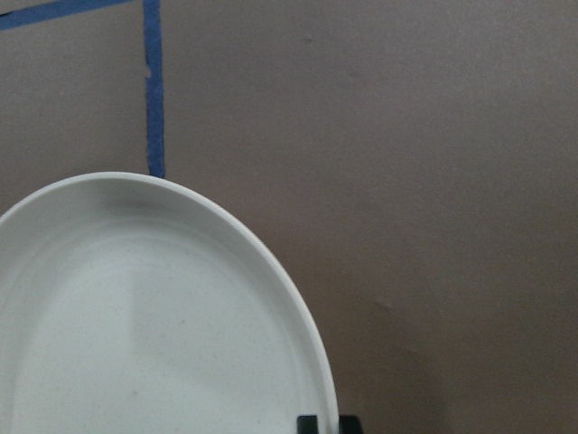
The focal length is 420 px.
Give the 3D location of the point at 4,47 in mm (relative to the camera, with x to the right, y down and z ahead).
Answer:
(-162, -96, 236)

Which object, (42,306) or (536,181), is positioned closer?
(536,181)

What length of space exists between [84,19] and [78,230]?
0.376ft

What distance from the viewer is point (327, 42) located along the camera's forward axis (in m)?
0.19

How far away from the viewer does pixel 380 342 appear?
181mm

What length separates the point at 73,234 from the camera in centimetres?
20.7

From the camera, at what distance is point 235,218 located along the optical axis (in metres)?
0.20

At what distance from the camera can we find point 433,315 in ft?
0.58

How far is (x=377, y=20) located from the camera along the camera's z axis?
0.617ft

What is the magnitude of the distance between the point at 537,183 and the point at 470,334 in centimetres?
6.8

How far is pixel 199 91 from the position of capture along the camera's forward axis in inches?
8.15

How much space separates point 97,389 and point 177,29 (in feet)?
0.61

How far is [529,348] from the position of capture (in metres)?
0.17

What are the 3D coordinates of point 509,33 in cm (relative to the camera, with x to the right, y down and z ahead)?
(9.2, -7.7, 17.5)

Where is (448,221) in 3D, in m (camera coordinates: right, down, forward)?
(0.067, 0.002, 0.178)

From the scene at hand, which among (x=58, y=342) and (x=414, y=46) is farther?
(x=58, y=342)

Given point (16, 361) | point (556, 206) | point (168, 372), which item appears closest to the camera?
point (556, 206)

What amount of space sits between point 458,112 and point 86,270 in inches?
7.61

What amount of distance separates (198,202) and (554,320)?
15.5 cm

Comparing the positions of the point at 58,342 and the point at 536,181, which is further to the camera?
the point at 58,342

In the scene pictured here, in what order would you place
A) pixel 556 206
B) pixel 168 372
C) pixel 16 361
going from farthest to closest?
pixel 16 361 > pixel 168 372 > pixel 556 206

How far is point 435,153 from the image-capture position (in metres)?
0.18

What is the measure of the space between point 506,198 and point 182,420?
0.17 metres
